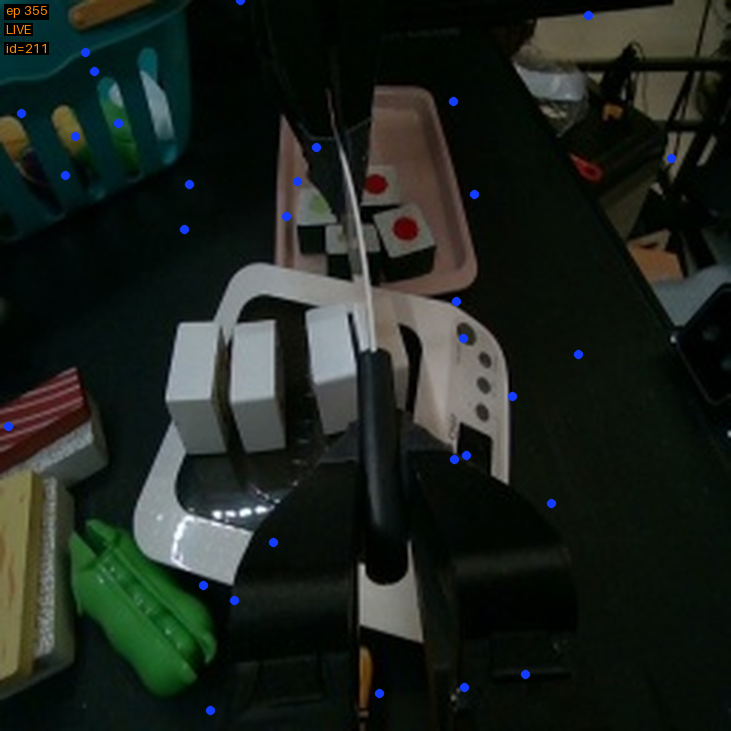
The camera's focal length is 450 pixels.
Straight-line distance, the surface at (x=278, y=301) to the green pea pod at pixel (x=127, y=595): 13.4 centimeters.
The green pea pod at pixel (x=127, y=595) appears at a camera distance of 18.4 centimeters.
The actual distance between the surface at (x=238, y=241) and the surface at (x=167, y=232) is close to 5.4 centimeters.
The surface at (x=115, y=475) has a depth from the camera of 23.6 centimeters.
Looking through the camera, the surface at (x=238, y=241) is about 31.9 centimeters away.
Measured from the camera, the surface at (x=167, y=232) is 32.3 centimeters away.
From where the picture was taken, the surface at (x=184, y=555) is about 19.3 centimeters away.
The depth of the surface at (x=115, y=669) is 19.6 centimeters.
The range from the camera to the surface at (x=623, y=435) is 25.5 centimeters.
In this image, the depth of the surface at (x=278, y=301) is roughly 25.9 centimeters.
